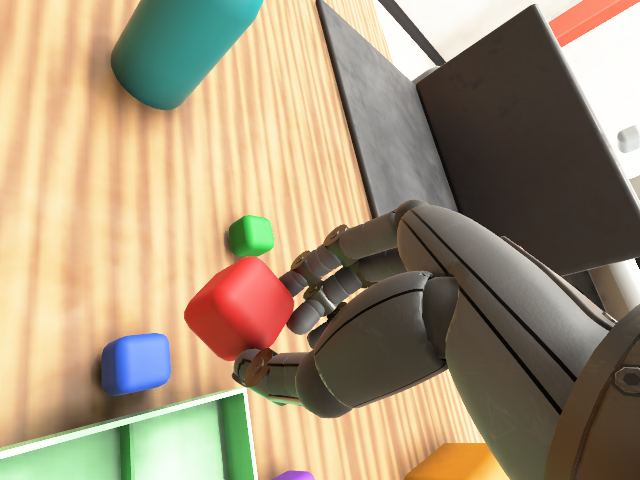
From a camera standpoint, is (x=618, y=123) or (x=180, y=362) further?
(x=618, y=123)

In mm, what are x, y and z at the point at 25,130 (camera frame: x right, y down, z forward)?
(-203, -75, 244)

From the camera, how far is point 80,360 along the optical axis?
22.1 centimetres

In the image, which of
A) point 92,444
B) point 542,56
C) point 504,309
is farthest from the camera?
point 542,56

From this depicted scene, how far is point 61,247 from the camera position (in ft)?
0.771

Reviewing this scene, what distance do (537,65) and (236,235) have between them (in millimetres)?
811

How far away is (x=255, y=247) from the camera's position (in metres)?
0.322

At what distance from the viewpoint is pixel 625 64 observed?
4.364 meters

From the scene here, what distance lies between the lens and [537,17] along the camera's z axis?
0.789 metres

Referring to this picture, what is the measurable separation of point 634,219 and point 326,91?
607 mm

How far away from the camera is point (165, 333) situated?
266 millimetres

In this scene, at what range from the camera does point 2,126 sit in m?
0.234

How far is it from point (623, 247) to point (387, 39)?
391.2cm

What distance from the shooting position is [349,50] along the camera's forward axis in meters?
0.712

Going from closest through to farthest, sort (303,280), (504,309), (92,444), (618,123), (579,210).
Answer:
(504,309)
(303,280)
(92,444)
(579,210)
(618,123)

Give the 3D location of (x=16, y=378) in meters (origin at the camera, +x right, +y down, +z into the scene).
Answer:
(-0.169, 0.077, 0.197)

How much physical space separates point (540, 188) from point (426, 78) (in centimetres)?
42.5

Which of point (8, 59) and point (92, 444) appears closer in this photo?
point (92, 444)

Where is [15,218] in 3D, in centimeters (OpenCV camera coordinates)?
(-19.1, -1.3, 22.2)

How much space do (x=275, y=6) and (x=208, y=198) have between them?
0.416 m

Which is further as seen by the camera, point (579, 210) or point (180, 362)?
point (579, 210)

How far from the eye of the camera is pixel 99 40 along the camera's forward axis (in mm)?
311

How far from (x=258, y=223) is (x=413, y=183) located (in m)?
0.471
